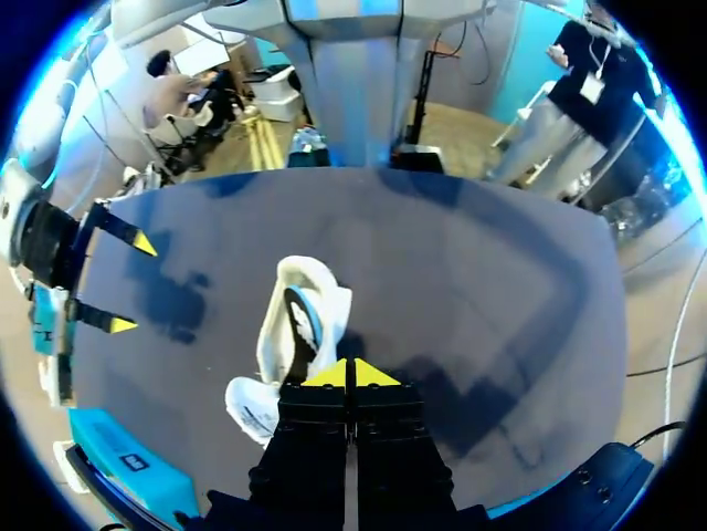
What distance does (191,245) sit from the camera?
39.0 cm

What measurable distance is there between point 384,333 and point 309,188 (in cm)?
28.8

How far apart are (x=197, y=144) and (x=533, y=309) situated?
8.407 feet

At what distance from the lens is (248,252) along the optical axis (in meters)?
0.374

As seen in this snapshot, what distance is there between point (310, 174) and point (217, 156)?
70.54 inches

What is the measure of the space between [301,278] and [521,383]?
372 millimetres

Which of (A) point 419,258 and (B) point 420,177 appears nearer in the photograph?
(A) point 419,258

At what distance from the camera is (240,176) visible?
1.455 feet

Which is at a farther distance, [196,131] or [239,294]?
[196,131]

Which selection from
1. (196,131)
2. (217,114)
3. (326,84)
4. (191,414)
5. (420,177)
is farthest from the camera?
(217,114)

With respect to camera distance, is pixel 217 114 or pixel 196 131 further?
pixel 217 114

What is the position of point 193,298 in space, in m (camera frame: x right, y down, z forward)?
(-0.284, 0.049, 0.349)

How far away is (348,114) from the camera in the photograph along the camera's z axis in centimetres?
57.8

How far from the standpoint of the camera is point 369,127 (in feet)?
2.030

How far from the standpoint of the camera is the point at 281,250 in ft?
1.218

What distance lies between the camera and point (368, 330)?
0.320 metres

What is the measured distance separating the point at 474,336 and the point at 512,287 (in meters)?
0.114

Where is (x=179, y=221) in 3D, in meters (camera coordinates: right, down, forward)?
(-0.390, -0.111, 0.416)

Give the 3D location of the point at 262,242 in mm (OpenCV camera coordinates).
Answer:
(-154, -48, 379)

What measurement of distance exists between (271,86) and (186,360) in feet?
6.202

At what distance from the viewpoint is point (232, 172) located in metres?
1.497

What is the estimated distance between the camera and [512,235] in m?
0.361

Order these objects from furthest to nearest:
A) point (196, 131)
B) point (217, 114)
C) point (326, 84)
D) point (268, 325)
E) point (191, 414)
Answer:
1. point (217, 114)
2. point (196, 131)
3. point (326, 84)
4. point (191, 414)
5. point (268, 325)
